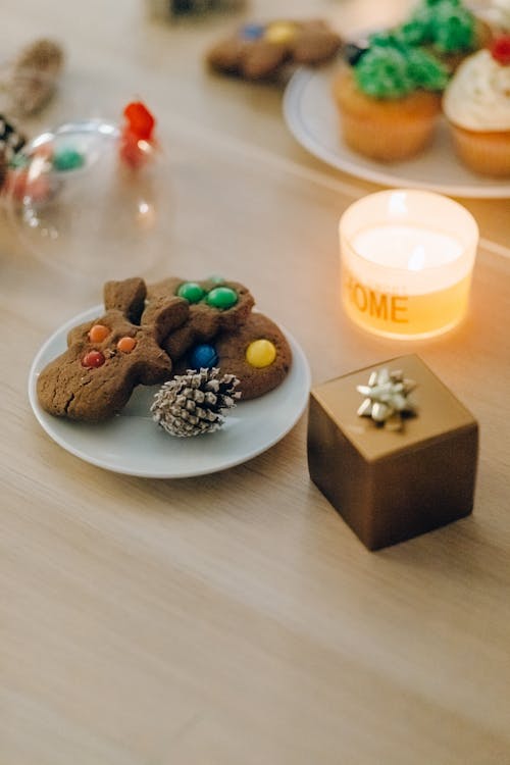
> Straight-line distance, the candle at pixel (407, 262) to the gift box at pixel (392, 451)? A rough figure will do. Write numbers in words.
Twenty centimetres
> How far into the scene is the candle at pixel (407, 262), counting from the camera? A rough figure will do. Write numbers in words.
Ninety-eight centimetres
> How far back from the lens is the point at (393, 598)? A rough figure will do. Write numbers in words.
Eighty-two centimetres
